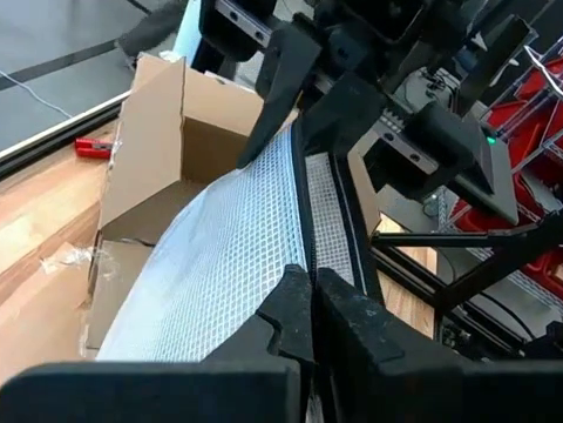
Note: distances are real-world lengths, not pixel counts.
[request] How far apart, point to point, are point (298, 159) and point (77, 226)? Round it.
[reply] They're about 0.46 m apart.
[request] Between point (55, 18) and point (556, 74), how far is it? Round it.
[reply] Close to 2.95 m.
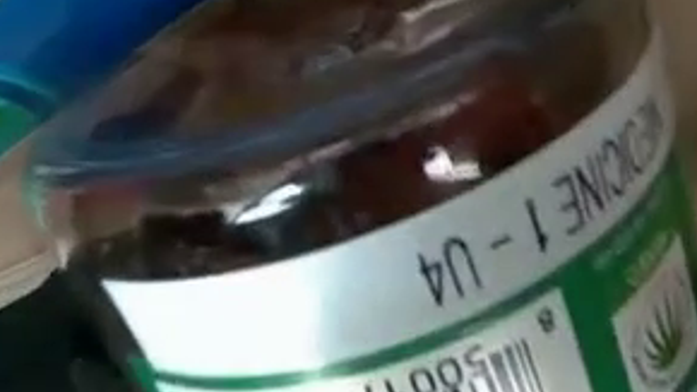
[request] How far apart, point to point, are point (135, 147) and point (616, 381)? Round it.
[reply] They're about 0.05 m apart.
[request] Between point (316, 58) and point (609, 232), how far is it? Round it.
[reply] Close to 0.03 m.
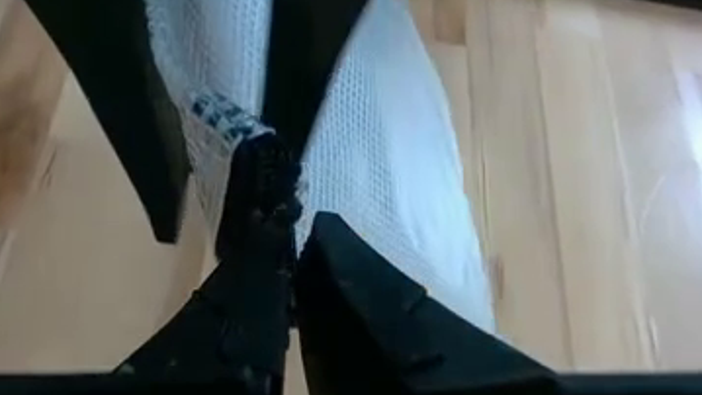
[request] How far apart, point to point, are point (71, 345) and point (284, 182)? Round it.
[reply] They're about 0.22 m apart.
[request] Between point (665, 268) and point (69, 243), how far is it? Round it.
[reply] Close to 0.32 m.
